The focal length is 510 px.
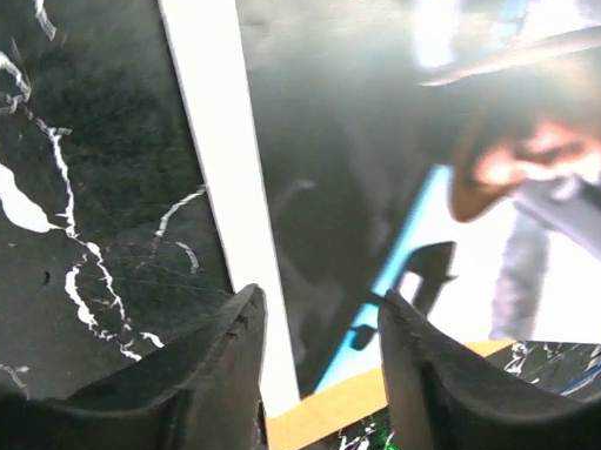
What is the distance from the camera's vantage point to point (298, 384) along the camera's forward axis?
0.251 meters

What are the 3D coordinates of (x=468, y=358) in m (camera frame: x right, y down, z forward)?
(0.031, 0.024, 0.090)

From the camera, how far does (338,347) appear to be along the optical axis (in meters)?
0.248

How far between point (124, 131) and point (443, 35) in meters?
0.109

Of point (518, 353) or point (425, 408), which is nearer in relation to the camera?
point (425, 408)

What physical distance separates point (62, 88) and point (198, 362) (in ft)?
0.282

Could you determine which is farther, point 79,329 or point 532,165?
point 532,165

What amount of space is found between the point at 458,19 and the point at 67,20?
0.121 metres

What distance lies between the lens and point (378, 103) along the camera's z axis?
177 millimetres

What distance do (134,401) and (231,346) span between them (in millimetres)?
30

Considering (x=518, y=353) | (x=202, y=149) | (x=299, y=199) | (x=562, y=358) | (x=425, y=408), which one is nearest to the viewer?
(x=425, y=408)

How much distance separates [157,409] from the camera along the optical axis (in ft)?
0.200

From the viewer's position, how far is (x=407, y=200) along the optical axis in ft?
0.686

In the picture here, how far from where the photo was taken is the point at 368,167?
7.50 inches

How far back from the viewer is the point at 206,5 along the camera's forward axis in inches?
5.37

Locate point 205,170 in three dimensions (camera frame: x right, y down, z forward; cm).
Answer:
(-3.0, -1.7, 16.3)

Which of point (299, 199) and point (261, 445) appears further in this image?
point (261, 445)

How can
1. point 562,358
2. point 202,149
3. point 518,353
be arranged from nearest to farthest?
point 202,149 → point 518,353 → point 562,358

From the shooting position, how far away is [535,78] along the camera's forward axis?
0.199m

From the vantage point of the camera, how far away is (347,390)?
0.901ft

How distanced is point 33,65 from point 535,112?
0.184 meters

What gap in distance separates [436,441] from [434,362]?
0.023 meters

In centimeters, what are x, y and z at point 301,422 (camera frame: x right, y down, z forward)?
(0.1, 10.7, 27.2)
